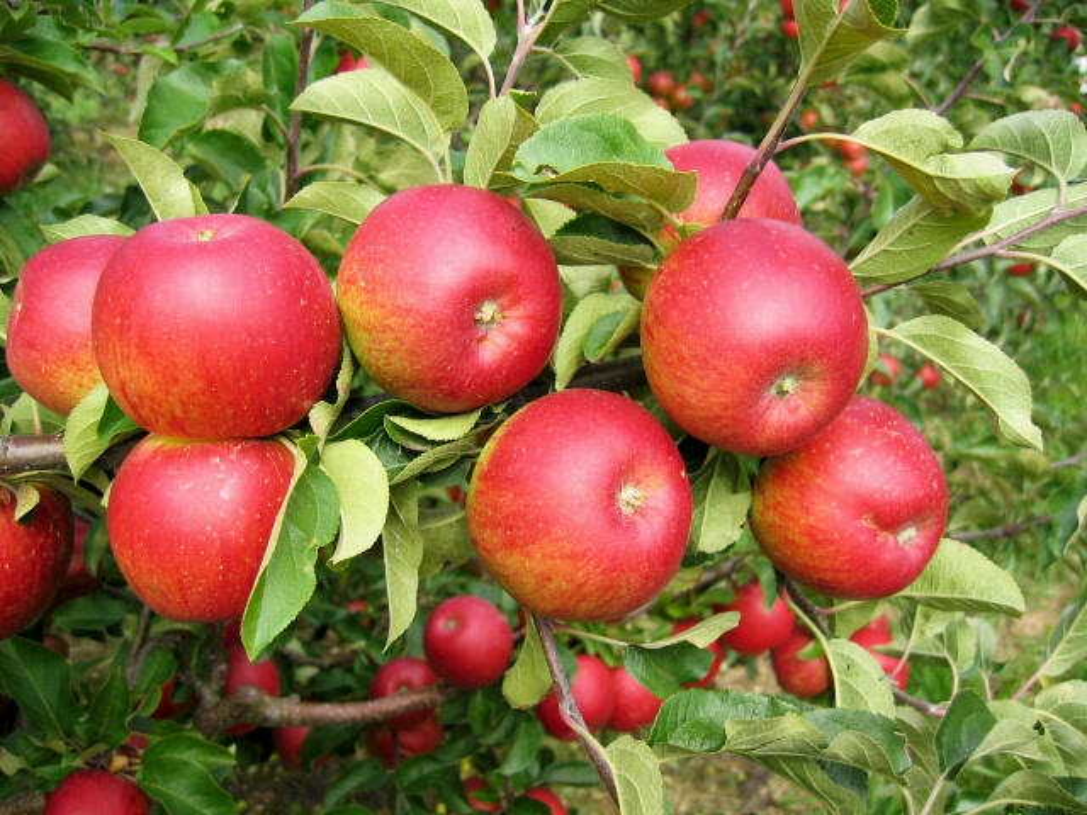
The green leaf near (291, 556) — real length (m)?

0.068 m

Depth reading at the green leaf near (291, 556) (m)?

0.376 m

